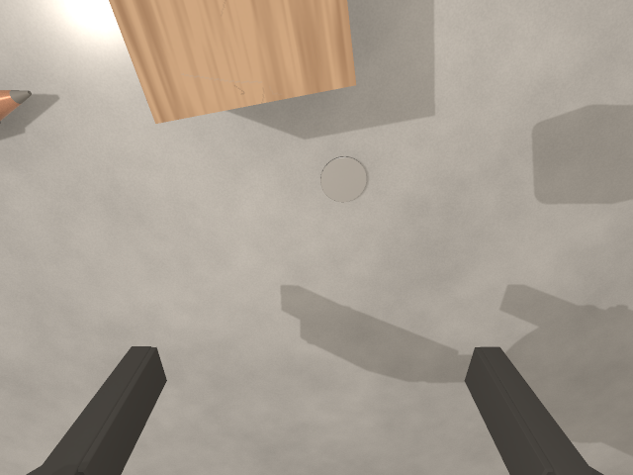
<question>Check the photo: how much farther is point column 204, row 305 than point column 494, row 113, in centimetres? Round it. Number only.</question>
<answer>4</answer>
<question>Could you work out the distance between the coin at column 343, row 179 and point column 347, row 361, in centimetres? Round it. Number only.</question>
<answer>11</answer>
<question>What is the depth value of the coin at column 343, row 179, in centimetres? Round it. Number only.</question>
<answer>14</answer>
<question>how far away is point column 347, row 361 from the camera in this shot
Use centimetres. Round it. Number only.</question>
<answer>19</answer>
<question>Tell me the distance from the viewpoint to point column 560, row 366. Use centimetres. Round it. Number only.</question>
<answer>20</answer>
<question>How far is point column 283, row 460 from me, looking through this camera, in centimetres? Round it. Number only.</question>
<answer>24</answer>
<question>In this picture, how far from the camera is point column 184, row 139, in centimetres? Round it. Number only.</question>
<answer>13</answer>
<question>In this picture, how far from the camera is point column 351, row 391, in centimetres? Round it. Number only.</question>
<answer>21</answer>
